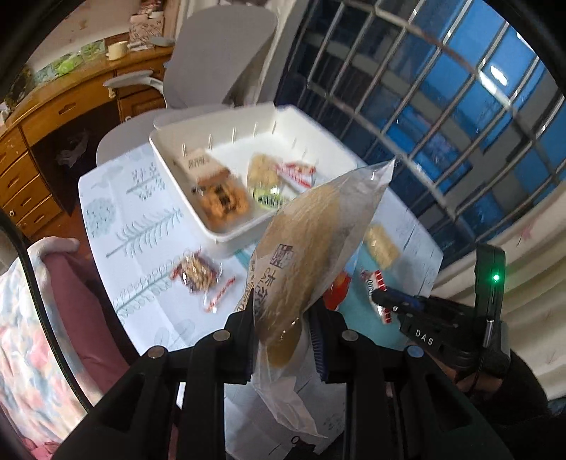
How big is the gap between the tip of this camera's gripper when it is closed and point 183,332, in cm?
20.4

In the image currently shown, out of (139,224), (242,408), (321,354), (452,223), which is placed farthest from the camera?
(452,223)

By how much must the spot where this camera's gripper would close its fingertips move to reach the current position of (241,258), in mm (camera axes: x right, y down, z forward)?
(-62, -6, 203)

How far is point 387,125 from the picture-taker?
565 mm

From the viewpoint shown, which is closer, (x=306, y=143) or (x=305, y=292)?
(x=305, y=292)

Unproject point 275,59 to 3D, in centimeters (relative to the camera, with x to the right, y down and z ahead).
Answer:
(-1.8, -55.5, 50.1)

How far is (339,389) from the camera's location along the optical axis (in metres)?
0.272

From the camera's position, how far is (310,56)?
587 millimetres

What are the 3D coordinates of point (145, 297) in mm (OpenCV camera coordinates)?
(-195, 82, 259)

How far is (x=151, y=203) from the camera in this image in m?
0.329

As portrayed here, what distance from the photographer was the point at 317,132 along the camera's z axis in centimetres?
42.1

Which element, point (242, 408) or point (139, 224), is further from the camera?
point (139, 224)

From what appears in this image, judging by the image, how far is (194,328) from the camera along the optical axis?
0.263m

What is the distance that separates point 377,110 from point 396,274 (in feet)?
1.697

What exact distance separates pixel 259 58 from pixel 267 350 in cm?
71.5

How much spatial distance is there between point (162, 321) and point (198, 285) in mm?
77

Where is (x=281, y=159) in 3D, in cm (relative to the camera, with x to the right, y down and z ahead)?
(0.0, -18.3, 47.0)

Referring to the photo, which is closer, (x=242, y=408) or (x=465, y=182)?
(x=242, y=408)

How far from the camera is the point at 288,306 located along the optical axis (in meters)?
0.092

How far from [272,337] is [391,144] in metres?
0.706

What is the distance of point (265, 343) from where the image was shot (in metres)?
0.091

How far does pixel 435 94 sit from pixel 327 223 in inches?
25.78

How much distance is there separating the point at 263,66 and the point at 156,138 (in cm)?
44.2

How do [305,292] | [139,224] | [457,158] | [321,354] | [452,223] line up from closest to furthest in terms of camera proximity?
[321,354] < [305,292] < [139,224] < [457,158] < [452,223]

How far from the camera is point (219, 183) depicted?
0.338 m

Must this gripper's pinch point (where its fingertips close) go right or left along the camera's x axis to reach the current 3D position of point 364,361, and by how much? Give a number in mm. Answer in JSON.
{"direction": "right", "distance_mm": 27}

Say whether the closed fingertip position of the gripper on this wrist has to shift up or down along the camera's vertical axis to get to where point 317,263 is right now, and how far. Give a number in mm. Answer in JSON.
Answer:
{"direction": "up", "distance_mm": 25}
